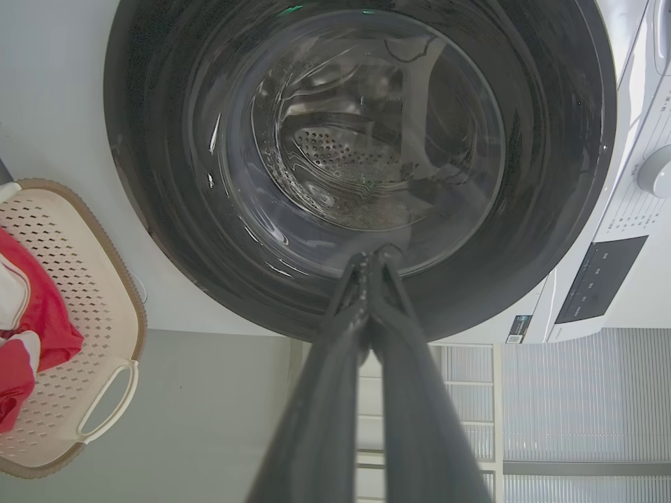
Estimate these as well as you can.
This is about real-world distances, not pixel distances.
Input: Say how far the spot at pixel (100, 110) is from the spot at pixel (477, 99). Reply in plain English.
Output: Somewhere around 0.403 m.
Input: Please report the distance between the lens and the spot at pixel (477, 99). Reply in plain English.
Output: Its depth is about 0.320 m.
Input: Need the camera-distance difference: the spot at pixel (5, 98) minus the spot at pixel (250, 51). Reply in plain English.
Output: The spot at pixel (5, 98) is farther by 0.083 m.
